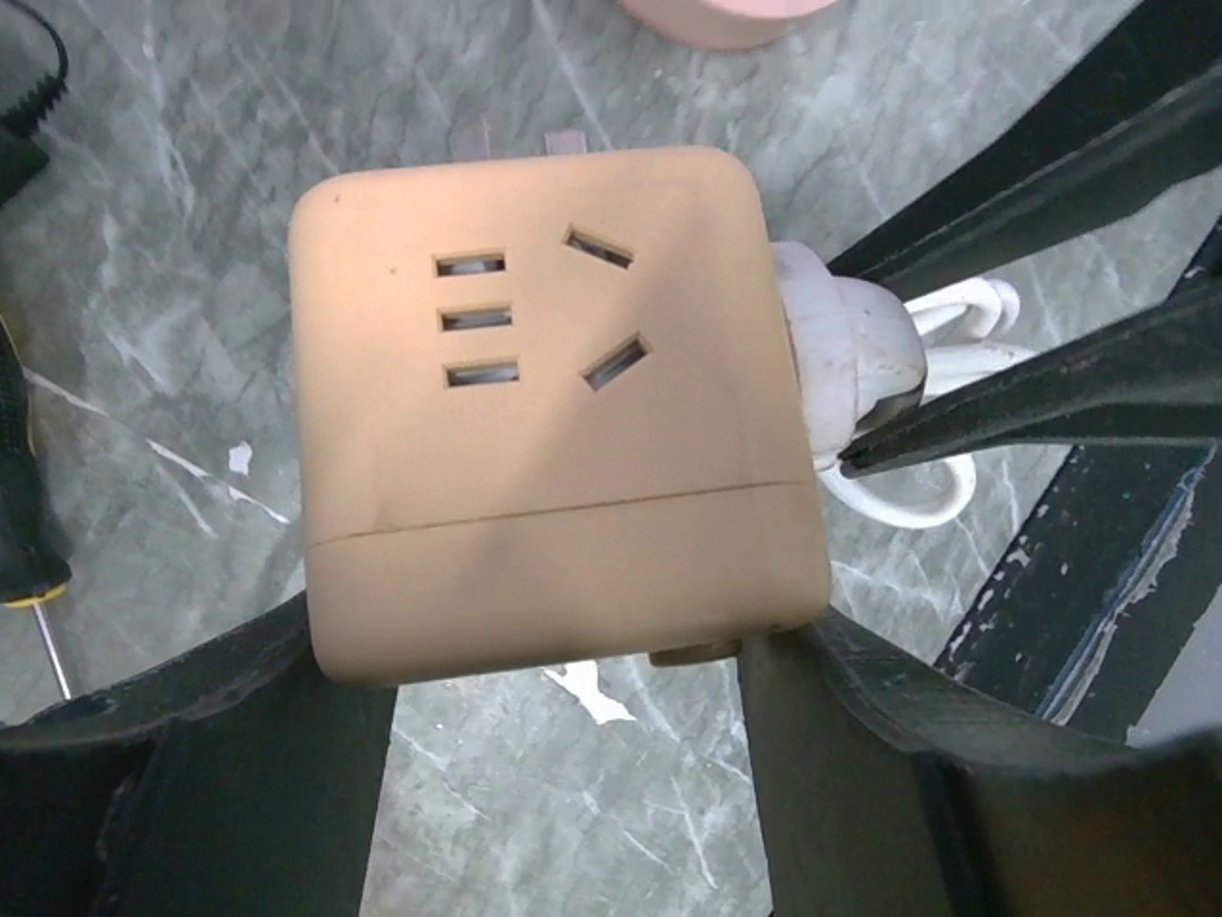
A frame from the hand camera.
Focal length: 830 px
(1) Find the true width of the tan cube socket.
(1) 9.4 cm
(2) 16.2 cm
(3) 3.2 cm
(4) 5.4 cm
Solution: 4
